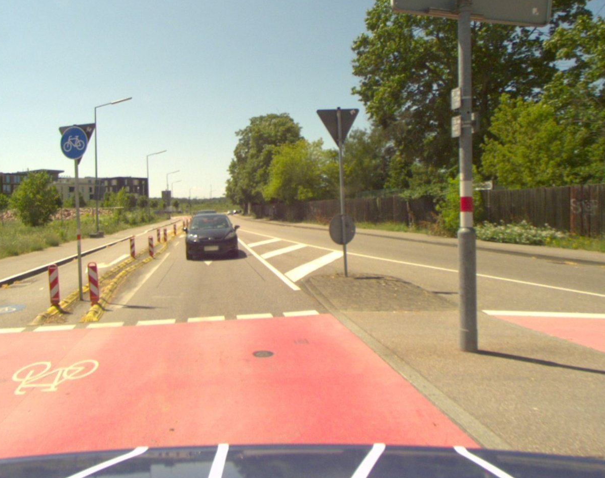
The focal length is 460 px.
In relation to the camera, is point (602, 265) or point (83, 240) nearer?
point (602, 265)

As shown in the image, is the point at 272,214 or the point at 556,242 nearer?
the point at 556,242

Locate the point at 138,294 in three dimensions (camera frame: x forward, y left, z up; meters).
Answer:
(9.13, 3.43, -1.16)

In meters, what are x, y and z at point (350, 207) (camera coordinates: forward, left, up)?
(34.72, -3.06, 2.32)

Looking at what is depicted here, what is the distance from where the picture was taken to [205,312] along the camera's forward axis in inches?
287

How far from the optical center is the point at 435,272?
11891mm

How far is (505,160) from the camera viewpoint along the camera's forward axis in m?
20.9

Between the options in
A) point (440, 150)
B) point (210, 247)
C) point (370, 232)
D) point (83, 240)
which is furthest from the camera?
point (440, 150)

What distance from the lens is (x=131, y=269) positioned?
13230 millimetres

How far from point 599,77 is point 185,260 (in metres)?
16.8

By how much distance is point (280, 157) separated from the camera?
4601 centimetres

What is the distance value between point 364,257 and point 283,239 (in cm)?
879

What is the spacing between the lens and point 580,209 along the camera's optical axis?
666 inches

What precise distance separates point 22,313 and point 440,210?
720 inches

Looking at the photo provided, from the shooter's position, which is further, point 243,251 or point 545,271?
point 243,251

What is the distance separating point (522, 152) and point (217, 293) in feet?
48.7

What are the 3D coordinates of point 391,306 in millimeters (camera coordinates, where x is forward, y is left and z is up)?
(7380, -1239, -1006)

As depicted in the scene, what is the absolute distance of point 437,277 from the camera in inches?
437

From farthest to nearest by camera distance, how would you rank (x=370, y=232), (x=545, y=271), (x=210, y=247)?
(x=370, y=232) > (x=210, y=247) > (x=545, y=271)

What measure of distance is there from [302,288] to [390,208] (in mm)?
21127

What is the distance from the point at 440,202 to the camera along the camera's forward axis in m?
24.2

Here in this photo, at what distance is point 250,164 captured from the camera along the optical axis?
56513mm

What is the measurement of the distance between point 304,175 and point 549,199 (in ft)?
101
